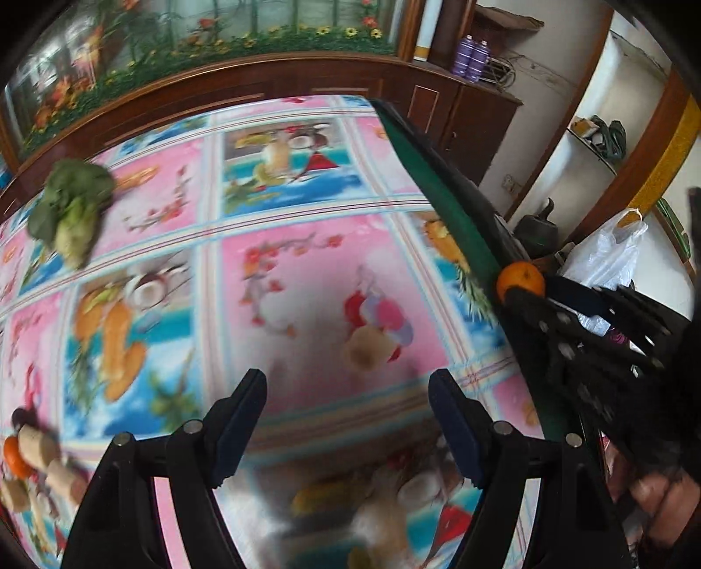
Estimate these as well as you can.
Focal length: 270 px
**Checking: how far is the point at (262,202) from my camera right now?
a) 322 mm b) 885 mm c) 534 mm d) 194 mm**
d) 194 mm

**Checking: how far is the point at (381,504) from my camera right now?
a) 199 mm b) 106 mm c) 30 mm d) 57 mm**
b) 106 mm

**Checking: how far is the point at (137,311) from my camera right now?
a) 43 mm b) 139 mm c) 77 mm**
b) 139 mm

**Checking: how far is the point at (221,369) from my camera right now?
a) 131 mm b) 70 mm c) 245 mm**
a) 131 mm

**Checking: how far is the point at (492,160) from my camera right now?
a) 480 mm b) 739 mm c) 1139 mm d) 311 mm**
c) 1139 mm

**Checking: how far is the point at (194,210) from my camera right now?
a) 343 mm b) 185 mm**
b) 185 mm

